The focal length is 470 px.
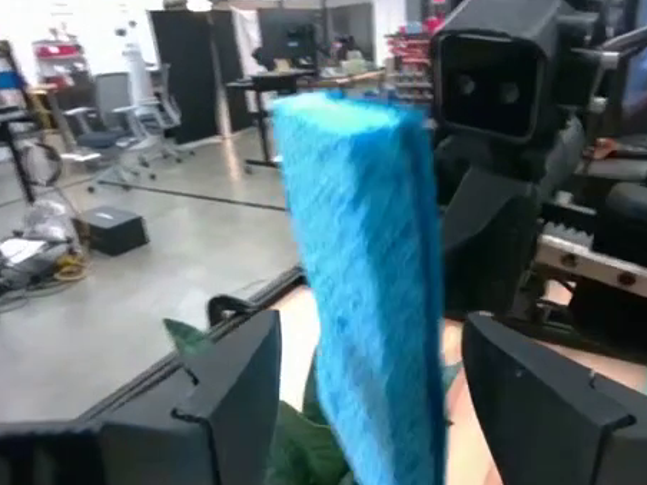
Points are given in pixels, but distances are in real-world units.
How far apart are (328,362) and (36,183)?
3.634 meters

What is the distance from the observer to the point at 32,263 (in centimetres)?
282.7

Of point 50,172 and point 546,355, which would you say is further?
point 50,172

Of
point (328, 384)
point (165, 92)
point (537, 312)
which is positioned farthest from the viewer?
point (165, 92)

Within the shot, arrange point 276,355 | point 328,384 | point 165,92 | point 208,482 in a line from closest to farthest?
point 208,482
point 276,355
point 328,384
point 165,92

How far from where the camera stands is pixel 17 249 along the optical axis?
9.532ft

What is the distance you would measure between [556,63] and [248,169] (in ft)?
15.766

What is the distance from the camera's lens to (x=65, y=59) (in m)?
4.437

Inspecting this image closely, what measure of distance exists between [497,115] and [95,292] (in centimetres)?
285.6

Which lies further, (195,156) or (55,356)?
(195,156)

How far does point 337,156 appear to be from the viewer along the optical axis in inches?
3.23

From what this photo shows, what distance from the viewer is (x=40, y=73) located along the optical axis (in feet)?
14.158

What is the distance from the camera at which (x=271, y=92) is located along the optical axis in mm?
4194

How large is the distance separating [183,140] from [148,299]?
3.135m

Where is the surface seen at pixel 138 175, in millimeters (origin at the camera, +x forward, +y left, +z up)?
(4948, 1956, 710)

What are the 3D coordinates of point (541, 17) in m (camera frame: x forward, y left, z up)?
(0.166, -0.079, 0.081)

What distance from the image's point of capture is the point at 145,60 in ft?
16.084

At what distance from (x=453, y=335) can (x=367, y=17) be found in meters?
5.035

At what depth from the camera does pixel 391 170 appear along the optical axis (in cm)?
7.5

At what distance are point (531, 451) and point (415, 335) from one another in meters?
0.027

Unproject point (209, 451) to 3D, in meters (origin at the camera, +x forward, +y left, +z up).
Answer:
(0.061, 0.015, -0.028)

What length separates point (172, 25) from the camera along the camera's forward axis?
4.912m

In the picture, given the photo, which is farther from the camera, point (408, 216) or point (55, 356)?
point (55, 356)
